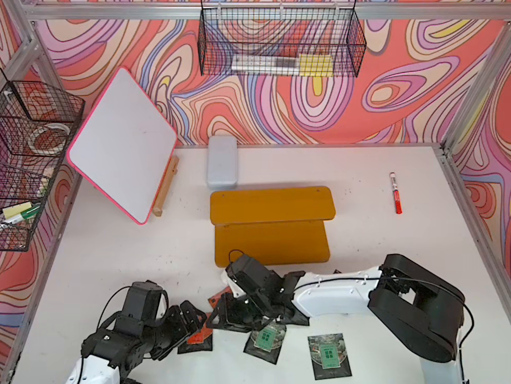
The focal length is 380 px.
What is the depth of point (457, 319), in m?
0.511
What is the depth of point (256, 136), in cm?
124.1
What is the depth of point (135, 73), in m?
1.063
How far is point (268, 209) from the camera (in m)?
0.898
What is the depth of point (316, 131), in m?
1.226
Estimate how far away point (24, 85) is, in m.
0.828
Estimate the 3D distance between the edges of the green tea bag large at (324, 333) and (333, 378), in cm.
9.0
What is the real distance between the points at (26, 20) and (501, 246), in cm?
133.3
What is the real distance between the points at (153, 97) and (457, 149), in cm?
97.5
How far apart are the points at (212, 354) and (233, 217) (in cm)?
30.0
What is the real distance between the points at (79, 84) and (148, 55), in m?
0.223
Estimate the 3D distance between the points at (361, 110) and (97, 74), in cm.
77.8
